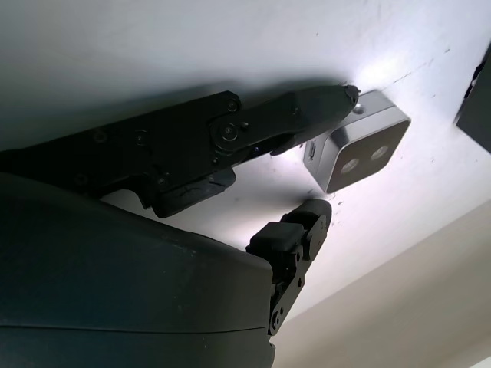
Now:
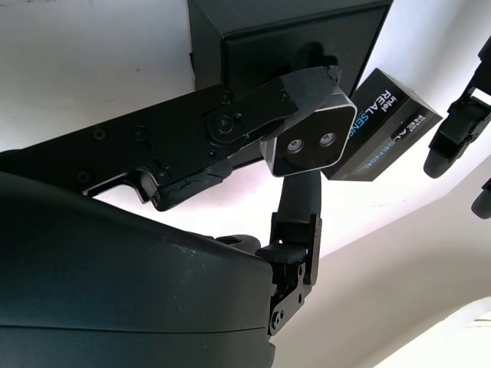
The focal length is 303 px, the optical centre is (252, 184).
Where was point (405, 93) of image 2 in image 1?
out of view
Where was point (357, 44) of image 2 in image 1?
out of view
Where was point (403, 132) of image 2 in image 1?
out of view
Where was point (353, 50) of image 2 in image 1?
out of view
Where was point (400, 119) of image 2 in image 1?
out of view
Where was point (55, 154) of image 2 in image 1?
on the gripper
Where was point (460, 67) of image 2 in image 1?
out of view
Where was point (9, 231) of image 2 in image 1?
on the gripper
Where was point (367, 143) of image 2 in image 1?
out of view
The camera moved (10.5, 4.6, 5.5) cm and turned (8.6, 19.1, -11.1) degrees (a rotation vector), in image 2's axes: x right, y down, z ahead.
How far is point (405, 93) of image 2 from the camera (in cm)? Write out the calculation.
In image 1: out of view, so can't triangulate
Depth ≈ 21.8 cm
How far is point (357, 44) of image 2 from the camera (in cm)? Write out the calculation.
In image 1: out of view, so can't triangulate
Depth ≈ 14.7 cm
